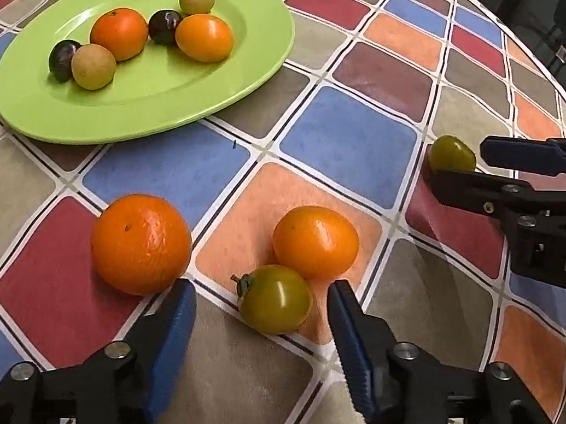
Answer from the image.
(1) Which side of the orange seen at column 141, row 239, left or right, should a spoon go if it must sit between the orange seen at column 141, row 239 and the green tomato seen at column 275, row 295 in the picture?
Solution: right
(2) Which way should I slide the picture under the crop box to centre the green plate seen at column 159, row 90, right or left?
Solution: right
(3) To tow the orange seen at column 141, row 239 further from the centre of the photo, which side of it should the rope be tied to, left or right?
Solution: left
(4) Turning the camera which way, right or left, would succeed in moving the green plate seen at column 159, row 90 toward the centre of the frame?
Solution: left
